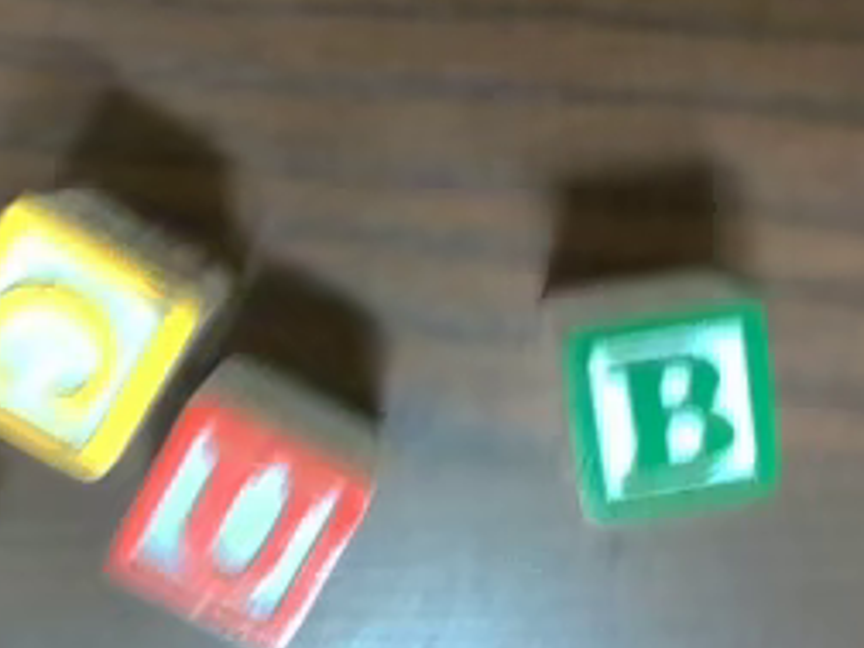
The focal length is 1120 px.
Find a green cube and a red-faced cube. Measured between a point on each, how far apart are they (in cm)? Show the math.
Green cube: pixel (666, 337), depth: about 16.0 cm
Red-faced cube: pixel (255, 502), depth: about 16.1 cm
Difference in the image plane: about 6.4 cm
Depth difference = 16.1 - 16.0 = 0.1 cm
Total distance = sqrt(difference in the image plane^2 + depth difference^2) = sqrt(6.4^2 + 0.1^2) = 6.4 cm
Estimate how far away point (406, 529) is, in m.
0.196
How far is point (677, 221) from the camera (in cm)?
18.7
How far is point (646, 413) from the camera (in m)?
0.162
